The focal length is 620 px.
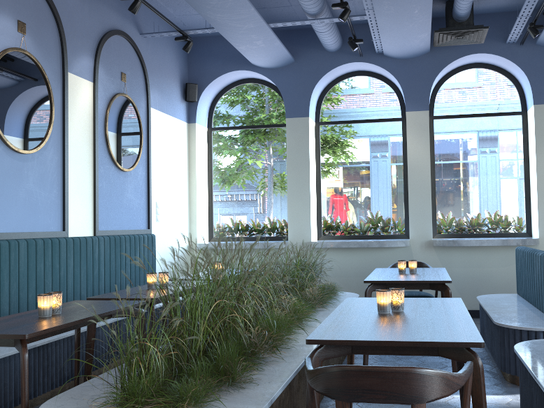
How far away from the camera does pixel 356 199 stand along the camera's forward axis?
868 centimetres

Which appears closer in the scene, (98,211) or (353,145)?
(98,211)

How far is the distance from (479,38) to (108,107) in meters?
4.40

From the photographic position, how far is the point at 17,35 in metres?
5.10

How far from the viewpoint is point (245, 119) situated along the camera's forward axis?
9.10m

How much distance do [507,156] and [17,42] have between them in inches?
241

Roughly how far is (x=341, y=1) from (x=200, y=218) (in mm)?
3889

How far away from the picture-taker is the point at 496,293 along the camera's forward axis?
773 centimetres

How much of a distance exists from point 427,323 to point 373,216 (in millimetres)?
5850

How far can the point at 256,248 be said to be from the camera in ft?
26.8

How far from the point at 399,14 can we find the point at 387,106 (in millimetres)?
2369

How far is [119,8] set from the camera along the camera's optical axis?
6.83 metres

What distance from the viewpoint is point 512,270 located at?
7.70 metres

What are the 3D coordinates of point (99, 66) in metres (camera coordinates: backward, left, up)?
(-6.38, 1.76, 1.41)

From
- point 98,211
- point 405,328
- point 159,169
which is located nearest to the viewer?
point 405,328

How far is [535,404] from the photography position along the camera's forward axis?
10.4 ft

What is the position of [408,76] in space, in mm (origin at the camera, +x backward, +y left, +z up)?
(-8071, -1798, 1679)

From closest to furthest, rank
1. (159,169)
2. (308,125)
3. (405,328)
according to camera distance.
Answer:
(405,328) < (159,169) < (308,125)

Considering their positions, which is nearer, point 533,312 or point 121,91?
point 533,312

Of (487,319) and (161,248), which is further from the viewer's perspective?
(161,248)

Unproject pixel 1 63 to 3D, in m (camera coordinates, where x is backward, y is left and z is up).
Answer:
(-4.89, 2.10, 1.09)

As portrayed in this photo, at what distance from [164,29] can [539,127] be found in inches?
194

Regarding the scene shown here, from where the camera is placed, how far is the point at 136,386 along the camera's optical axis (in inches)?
103
